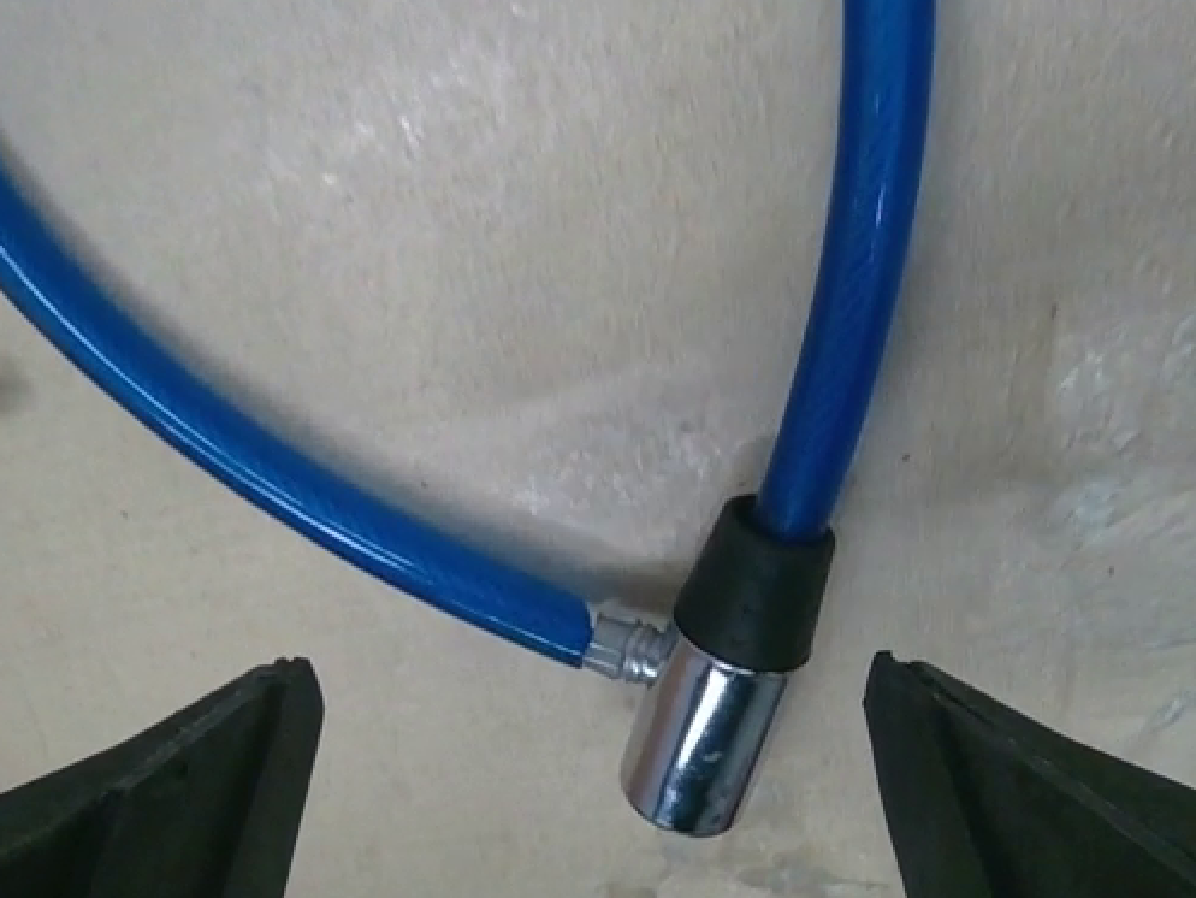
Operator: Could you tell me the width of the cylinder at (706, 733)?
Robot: 22 mm
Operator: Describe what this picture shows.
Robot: A blue cable lock with a shiny metal lock body and a black sleeve lies on a worn beige surface, with two dark gripper fingers in the lower corners.
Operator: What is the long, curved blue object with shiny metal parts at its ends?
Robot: It looks like a cable lock with a blue plastic coating.
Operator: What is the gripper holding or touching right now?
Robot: Nothing that can be seen.
